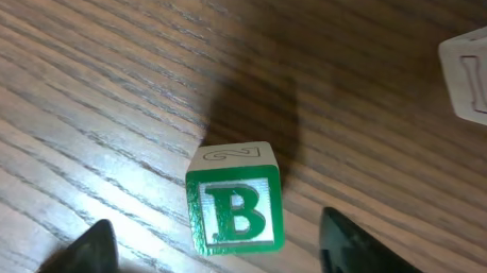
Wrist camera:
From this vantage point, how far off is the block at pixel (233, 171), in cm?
Approximately 10.9 cm.
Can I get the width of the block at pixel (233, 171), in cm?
About 2.9 cm, judging by the image.
